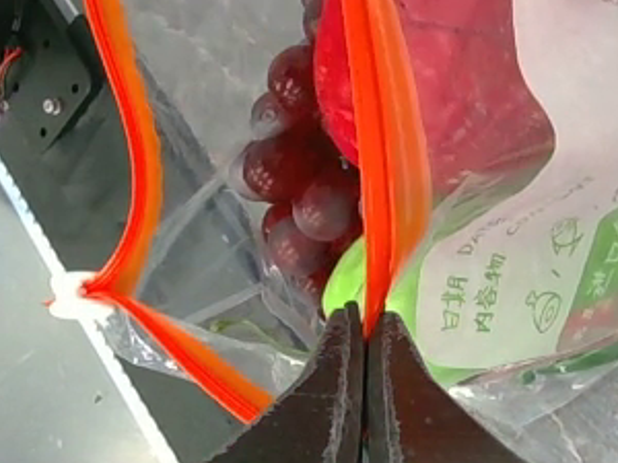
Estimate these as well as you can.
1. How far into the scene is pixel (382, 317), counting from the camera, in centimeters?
Depth: 13.6 cm.
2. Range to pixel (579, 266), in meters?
Its depth is about 0.199 m.
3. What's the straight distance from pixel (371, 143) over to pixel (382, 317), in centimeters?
Roughly 3.0 cm in a straight line.
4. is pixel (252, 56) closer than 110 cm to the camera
Yep
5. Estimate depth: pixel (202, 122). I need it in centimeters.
It's 46.6 cm away.
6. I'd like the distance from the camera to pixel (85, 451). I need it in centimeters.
Somewhere near 53.5 cm.
